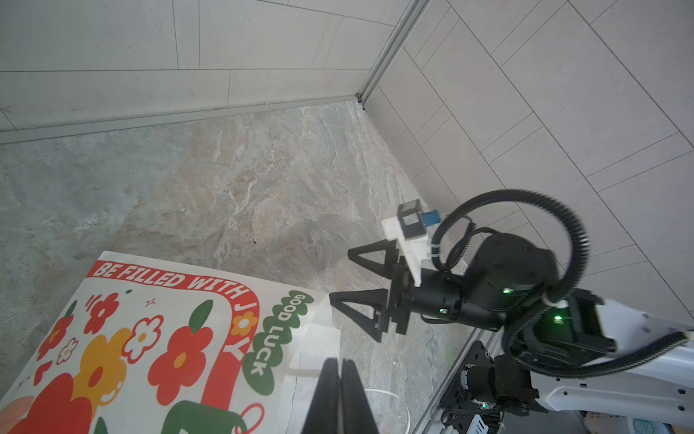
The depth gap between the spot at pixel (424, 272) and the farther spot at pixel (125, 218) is 3.0in.
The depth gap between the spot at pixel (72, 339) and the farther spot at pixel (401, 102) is 21.4in.
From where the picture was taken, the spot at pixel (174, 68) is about 16.9in away.
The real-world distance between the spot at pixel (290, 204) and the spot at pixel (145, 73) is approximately 12.5in.
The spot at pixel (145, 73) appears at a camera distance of 16.2in.
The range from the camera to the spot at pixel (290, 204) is 20.4in.
